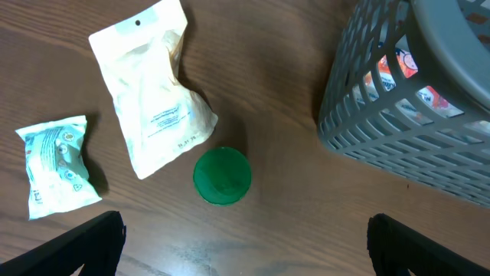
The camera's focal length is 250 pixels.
Is the green plastic lid @ (222, 169) more than 32 mm wide, edge to edge? (yes/no)

Yes

I want to know how far the green plastic lid @ (222, 169) is from the white pouch @ (167, 118).

I'd say 112 mm.

Along the viewing direction, how far away is the green plastic lid @ (222, 169)?

277 mm, roughly.

